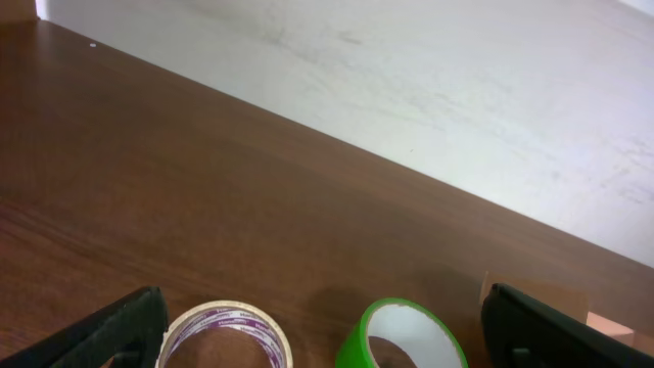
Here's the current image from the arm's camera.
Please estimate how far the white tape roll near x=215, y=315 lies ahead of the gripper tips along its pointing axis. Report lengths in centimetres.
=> 10.6
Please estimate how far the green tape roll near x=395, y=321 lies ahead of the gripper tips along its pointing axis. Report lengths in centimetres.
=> 13.3
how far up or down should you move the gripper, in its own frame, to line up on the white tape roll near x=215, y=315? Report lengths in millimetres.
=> 123 down
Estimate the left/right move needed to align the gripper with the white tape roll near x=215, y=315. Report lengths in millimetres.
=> 84 to the left
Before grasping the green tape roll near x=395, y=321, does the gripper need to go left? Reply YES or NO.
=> NO
